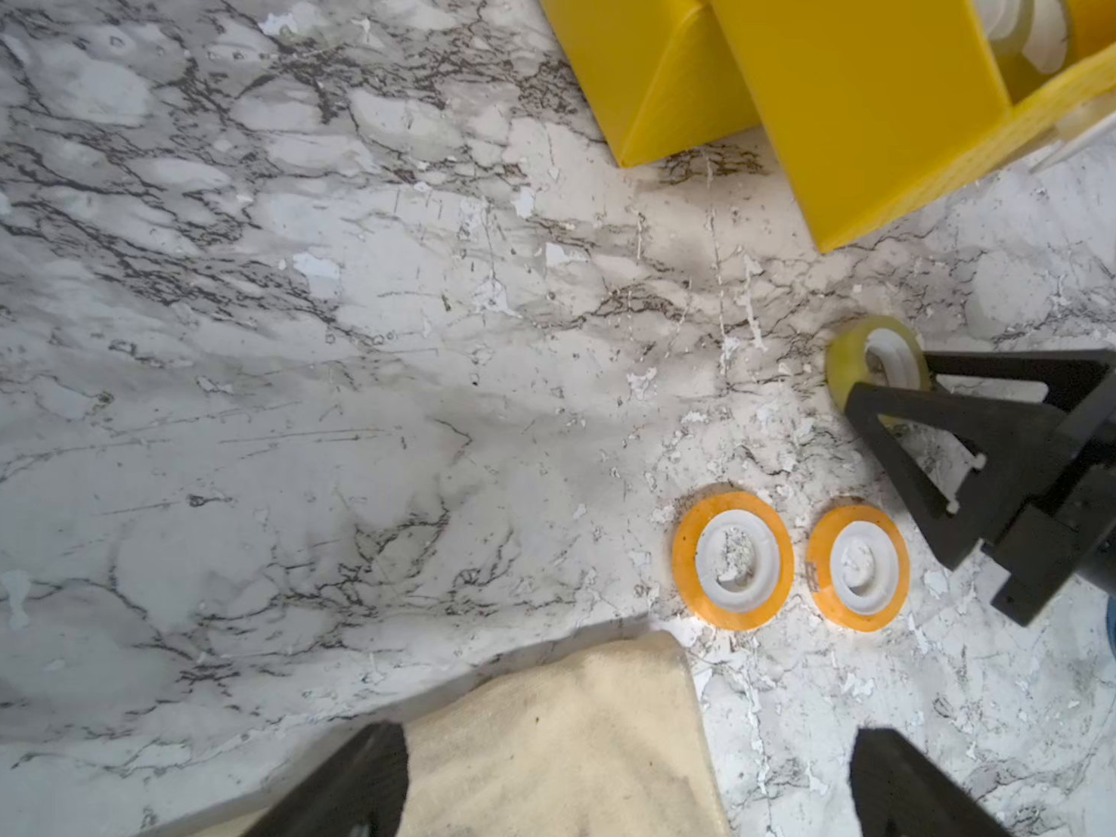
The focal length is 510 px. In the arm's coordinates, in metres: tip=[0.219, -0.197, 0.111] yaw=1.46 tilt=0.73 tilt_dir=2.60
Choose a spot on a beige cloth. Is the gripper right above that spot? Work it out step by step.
Beige cloth: at (562, 754)
Where the gripper would land: (535, 661)
Error right in the picture ≈ 0.011 m
Error up in the picture ≈ -0.030 m
Picture right, in the arm's axes = (cos(yaw), sin(yaw)) = (cos(1.46), sin(1.46)) = (0.111, 0.994)
Picture up, in the arm's axes = (-sin(yaw), cos(yaw)) = (-0.994, 0.111)
Move = error right · picture right + error up · picture up = 0.011 · (0.111, 0.994) + (-0.030) · (-0.994, 0.111) = (0.031, 0.008) m
Goal = tip + move = (0.219, -0.197) + (0.031, 0.008) = (0.250, -0.189) m
Length of the move = √(0.031² + 0.008²) = 0.032 m
Lined up (within 0.02 m)? 0.032 ≥ 0.02, so no
